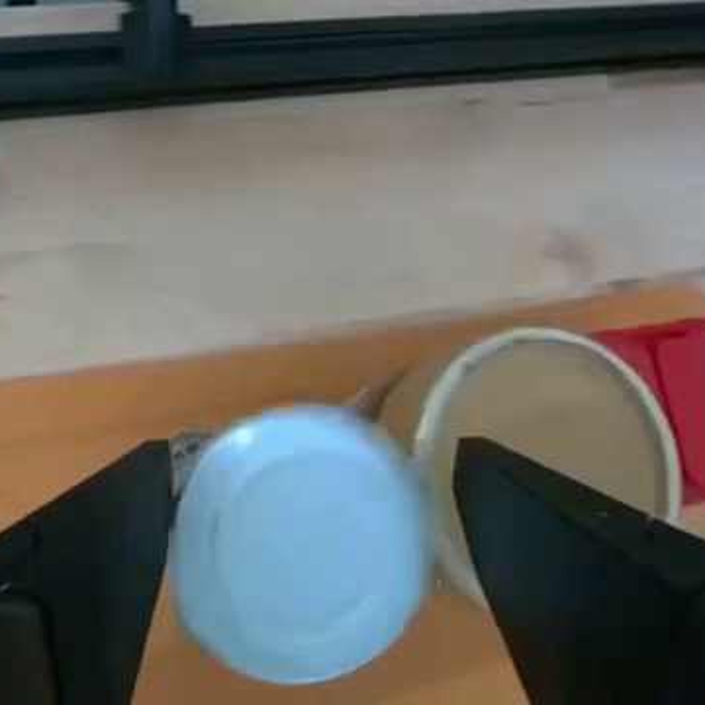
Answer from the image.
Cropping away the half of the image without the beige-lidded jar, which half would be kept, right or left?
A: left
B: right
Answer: B
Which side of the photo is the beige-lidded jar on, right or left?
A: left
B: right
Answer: B
